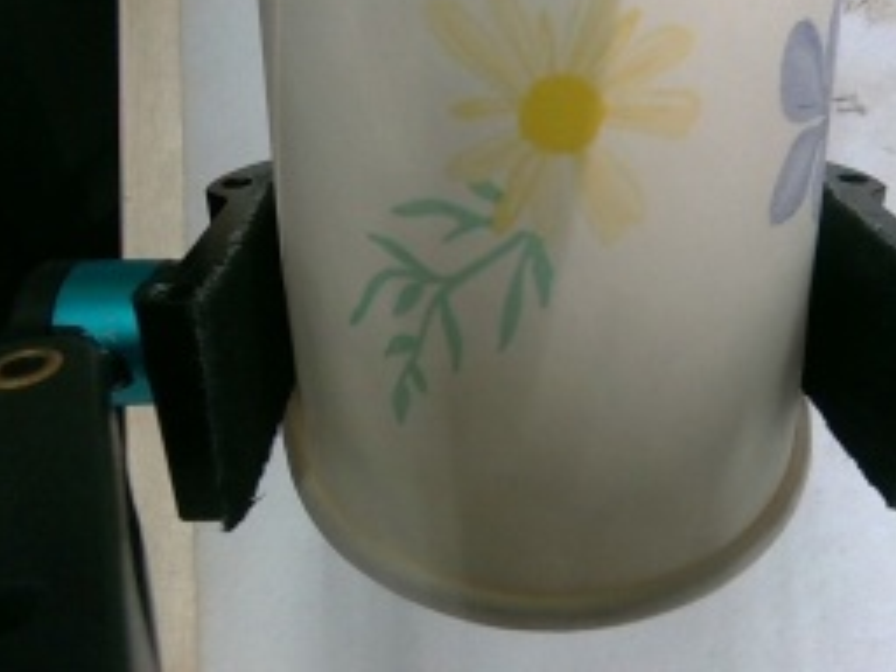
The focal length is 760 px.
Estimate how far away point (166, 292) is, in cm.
7.3
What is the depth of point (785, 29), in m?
0.070
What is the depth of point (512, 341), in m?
0.072
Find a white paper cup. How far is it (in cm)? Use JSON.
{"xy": [547, 201], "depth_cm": 6.8}
